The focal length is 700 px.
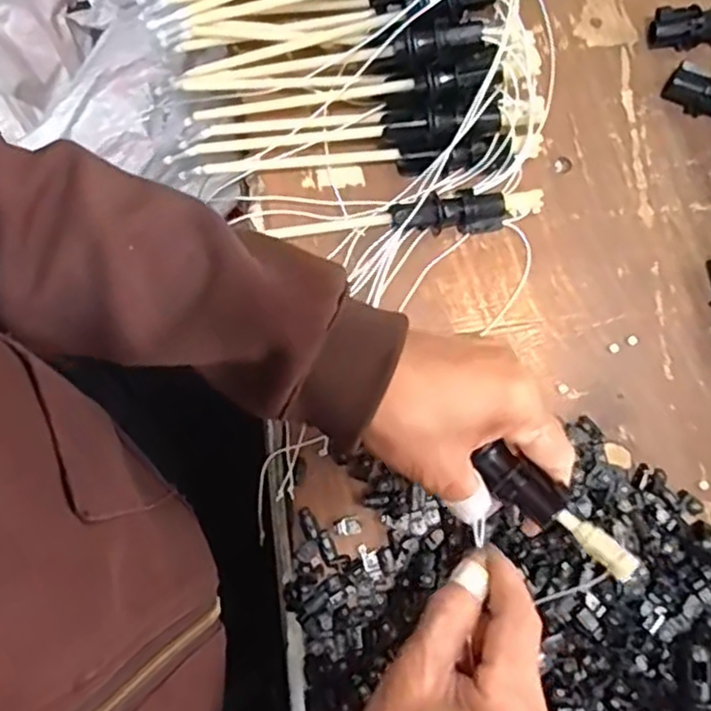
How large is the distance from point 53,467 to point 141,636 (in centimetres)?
7.4

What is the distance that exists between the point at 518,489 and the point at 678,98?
27.9cm

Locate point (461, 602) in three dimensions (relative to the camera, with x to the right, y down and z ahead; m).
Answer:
(0.045, 0.104, 0.307)

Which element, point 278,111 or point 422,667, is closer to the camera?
point 422,667

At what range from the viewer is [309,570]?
1.312 feet

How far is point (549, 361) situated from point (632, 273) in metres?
0.07

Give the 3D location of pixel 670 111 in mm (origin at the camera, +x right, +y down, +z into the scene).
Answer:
(196, -152, 434)

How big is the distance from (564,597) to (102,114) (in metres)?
0.52

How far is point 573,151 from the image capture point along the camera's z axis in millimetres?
432

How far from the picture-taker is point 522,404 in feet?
0.95

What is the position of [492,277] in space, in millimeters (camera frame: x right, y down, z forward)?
(82, -47, 422)

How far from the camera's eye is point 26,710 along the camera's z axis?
0.651 feet

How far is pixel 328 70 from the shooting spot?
0.40 meters

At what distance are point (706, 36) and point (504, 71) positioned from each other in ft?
0.47

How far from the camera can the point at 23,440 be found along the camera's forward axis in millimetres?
229

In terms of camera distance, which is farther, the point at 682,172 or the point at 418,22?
the point at 682,172

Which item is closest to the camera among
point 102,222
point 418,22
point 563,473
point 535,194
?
point 102,222

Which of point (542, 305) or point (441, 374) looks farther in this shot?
point (542, 305)

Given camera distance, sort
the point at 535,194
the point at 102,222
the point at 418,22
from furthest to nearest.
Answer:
the point at 535,194 > the point at 418,22 > the point at 102,222

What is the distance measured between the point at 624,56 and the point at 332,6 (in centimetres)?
18.7

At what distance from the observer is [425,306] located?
41.9cm

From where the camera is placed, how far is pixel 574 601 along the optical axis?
39.4 cm

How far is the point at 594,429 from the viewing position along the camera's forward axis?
41.2cm
